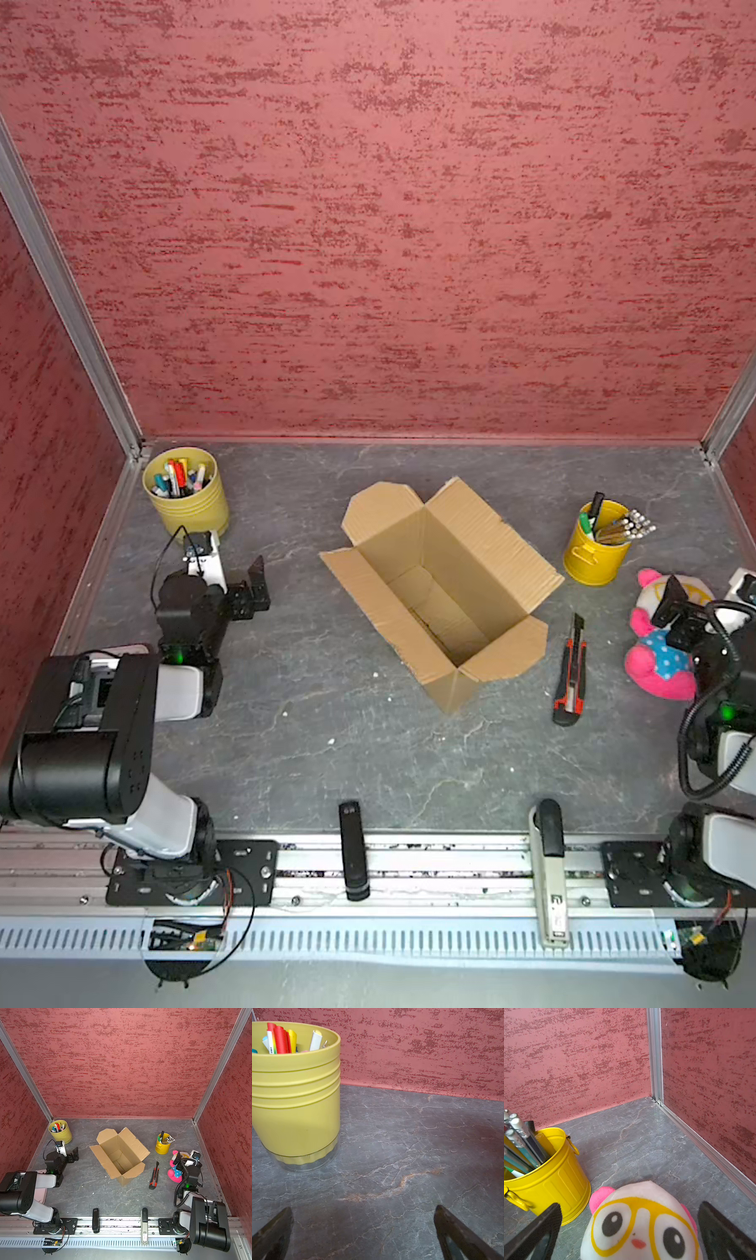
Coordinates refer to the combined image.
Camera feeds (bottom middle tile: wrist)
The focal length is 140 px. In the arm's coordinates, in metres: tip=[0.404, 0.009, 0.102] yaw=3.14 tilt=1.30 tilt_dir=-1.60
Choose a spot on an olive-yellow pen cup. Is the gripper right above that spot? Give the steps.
Olive-yellow pen cup: pixel (285, 1095)
Going straight down, the gripper lands at: (354, 1249)
Error right in the image: about -0.069 m
Error up in the image: about 0.076 m
Image right, in the arm's axes = (cos(yaw), sin(yaw)) = (cos(3.14), sin(3.14)) = (-1.000, 0.002)
Image up, in the arm's axes = (-sin(yaw), cos(yaw)) = (-0.002, -1.000)
Move = error right * image right + error up * image up = -0.069 * (-1.000, 0.002) + 0.076 * (-0.002, -1.000) = (0.069, -0.076) m
Goal = tip + move = (0.404, 0.009) + (0.069, -0.076) = (0.473, -0.067) m
Length of the move = sqrt(0.069^2 + (-0.076)^2) = 0.103 m
Lined up (within 0.02 m)? 0.103 >= 0.02, so no
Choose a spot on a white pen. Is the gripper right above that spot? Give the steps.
White pen: pixel (270, 1042)
Going straight down, the gripper lands at: (354, 1249)
Error right in the image: about -0.107 m
Error up in the image: about 0.146 m
Image right, in the arm's axes = (cos(yaw), sin(yaw)) = (cos(3.14), sin(3.14)) = (-1.000, 0.002)
Image up, in the arm's axes = (-sin(yaw), cos(yaw)) = (-0.002, -1.000)
Move = error right * image right + error up * image up = -0.107 * (-1.000, 0.002) + 0.146 * (-0.002, -1.000) = (0.107, -0.146) m
Goal = tip + move = (0.404, 0.009) + (0.107, -0.146) = (0.511, -0.137) m
Length of the move = sqrt(0.107^2 + (-0.146)^2) = 0.181 m
Lined up (within 0.02 m)? 0.181 >= 0.02, so no
